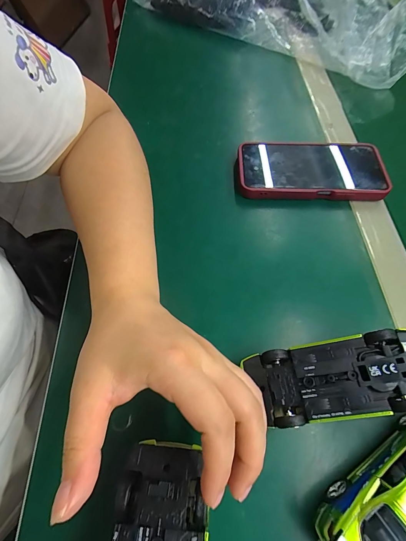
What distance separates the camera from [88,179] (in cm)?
24.0

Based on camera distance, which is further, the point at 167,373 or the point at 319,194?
the point at 319,194

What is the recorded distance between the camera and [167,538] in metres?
0.15

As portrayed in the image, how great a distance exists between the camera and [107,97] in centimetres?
27.9

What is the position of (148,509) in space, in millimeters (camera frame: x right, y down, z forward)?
(-30, 134, 156)

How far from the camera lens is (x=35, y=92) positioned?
7.99 inches

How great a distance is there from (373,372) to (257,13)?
1.913 ft

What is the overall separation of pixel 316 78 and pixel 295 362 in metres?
0.44

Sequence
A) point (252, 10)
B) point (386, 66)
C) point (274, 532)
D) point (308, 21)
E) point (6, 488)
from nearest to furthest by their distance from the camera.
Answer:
point (274, 532) < point (6, 488) < point (386, 66) < point (308, 21) < point (252, 10)

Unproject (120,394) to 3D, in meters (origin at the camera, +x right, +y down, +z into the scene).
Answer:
(-0.046, 0.069, 0.155)

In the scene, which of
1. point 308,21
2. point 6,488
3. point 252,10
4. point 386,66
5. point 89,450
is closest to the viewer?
point 89,450

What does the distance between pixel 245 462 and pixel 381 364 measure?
0.372 feet

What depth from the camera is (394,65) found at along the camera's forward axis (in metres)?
0.41

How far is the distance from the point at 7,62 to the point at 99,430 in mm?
238

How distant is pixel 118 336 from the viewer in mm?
164

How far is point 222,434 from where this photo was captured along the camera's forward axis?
0.13 metres

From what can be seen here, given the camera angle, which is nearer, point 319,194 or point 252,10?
point 319,194

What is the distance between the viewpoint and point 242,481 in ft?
0.49

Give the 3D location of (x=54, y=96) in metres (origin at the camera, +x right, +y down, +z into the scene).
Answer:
(-0.114, -0.134, 0.215)

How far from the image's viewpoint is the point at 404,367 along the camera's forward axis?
0.18 metres

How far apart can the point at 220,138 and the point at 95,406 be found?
1.110ft

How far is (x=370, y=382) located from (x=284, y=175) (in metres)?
0.22

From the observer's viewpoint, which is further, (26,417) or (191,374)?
(26,417)
